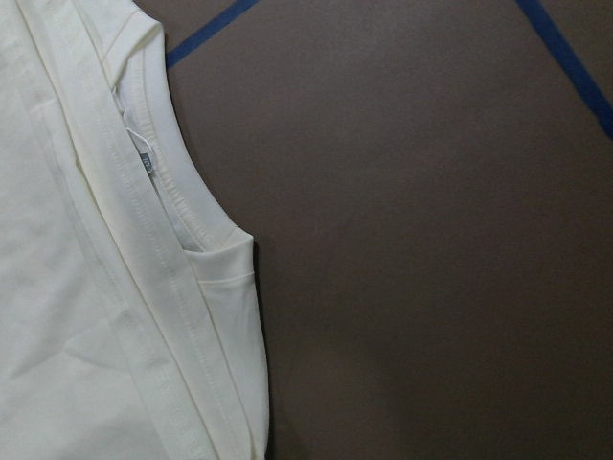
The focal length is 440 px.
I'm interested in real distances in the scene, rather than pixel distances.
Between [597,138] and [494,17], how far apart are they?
3.46 inches

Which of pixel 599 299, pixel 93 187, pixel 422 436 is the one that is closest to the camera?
pixel 599 299

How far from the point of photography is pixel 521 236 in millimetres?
245

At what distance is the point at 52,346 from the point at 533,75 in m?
0.36

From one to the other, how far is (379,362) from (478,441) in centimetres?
6.8

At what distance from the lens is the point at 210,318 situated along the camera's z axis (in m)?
0.29

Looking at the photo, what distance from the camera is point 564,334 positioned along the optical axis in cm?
23.8

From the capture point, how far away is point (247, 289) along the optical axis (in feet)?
0.93

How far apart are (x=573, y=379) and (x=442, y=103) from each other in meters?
0.17

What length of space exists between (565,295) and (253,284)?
180 millimetres

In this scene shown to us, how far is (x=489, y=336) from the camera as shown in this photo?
24.8 cm

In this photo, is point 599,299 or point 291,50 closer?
point 599,299

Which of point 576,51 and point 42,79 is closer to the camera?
point 576,51

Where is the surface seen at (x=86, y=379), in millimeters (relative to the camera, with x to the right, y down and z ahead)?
(-155, 106, 310)

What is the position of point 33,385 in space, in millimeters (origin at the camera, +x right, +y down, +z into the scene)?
(-203, 116, 326)

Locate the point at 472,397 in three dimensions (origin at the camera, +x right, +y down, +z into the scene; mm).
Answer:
(93, 95, 249)

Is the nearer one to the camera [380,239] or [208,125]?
[380,239]

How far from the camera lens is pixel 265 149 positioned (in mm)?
287

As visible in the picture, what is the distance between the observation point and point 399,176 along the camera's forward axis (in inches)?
10.36

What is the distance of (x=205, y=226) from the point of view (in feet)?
0.96

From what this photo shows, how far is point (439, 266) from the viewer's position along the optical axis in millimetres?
256

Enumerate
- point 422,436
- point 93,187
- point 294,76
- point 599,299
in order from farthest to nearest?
point 93,187
point 294,76
point 422,436
point 599,299

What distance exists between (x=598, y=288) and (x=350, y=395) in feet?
0.49
